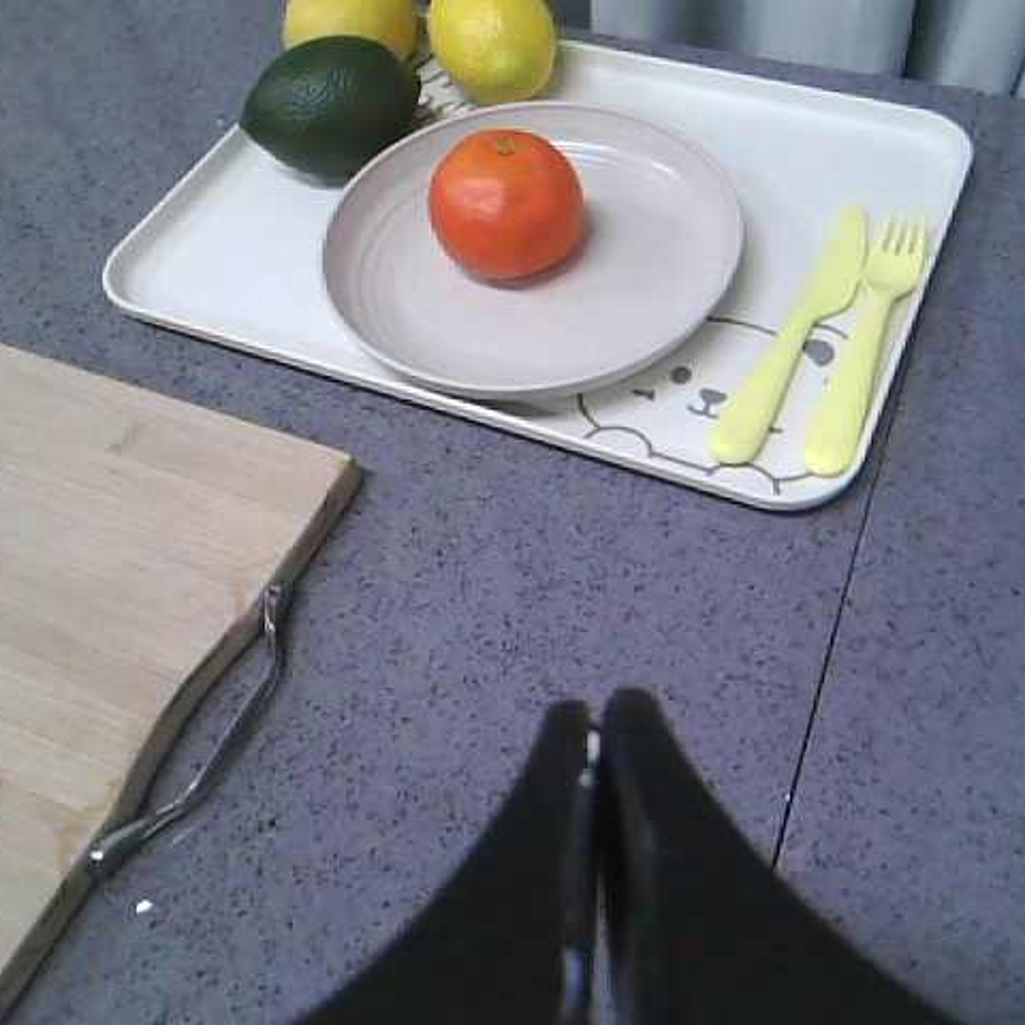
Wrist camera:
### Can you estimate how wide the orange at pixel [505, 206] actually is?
approx. 6.9 centimetres

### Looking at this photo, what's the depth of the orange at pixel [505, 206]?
approx. 46.4 centimetres

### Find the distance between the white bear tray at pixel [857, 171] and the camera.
approx. 53.9 centimetres

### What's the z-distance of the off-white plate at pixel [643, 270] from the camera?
approx. 50.8 centimetres

